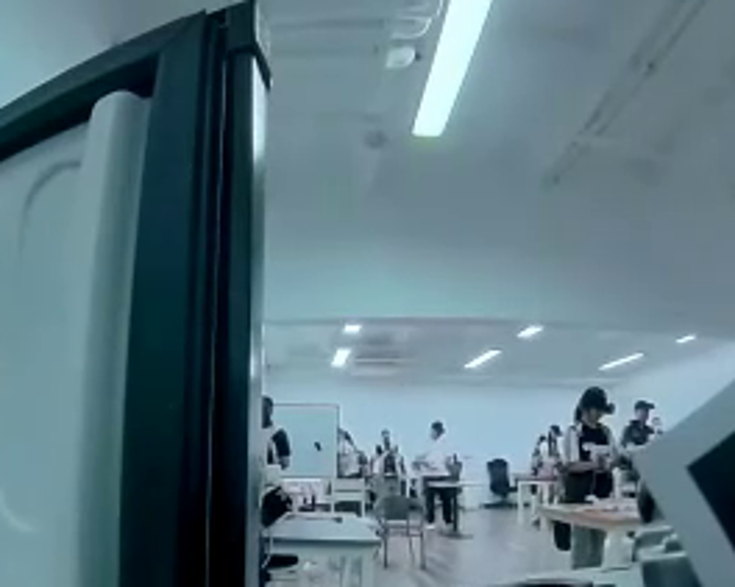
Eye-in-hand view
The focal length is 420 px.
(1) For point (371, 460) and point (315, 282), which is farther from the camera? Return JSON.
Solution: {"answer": "point (371, 460)"}
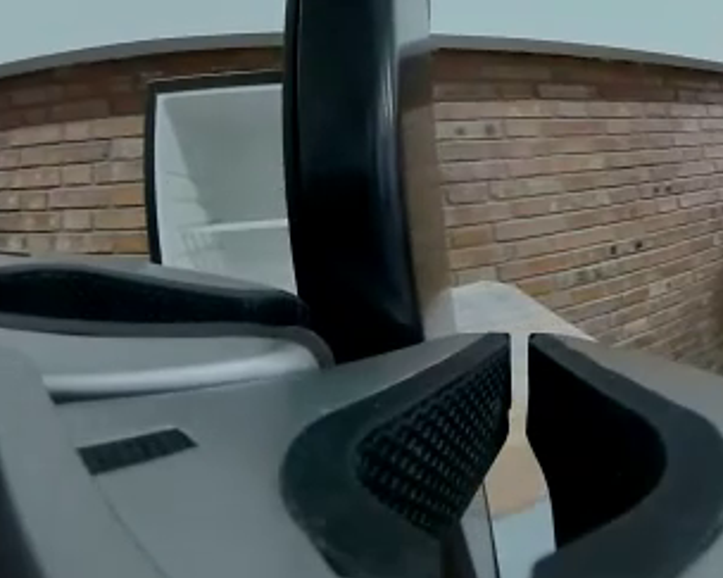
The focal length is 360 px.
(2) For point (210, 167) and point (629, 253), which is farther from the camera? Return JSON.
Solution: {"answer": "point (629, 253)"}
